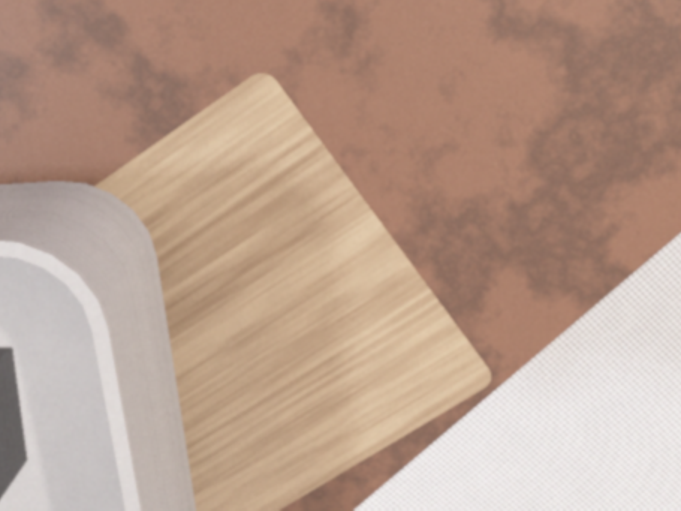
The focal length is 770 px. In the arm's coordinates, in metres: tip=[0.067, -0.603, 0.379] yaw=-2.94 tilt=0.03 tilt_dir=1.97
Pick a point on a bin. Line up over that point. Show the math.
Bin: at (59, 336)
Where the gripper would land: (376, 49)
Offset right in the image ≈ -0.191 m
Offset up in the image ≈ -0.172 m
Image right, in the arm's axes = (cos(yaw), sin(yaw)) = (cos(-2.94), sin(-2.94)) = (-0.980, -0.200)
Image up, in the arm's axes = (-sin(yaw), cos(yaw)) = (0.200, -0.980)
Move = offset right × image right + offset up × image up = -0.191 × (-0.980, -0.200) + (-0.172) × (0.200, -0.980) = (0.153, 0.207) m
Goal = tip + move = (0.067, -0.603) + (0.153, 0.207) = (0.220, -0.396) m
Distance to move = √(0.153² + 0.207²) = 0.257 m
Already lined up (within 0.02 m)? 0.257 ≥ 0.02, so no
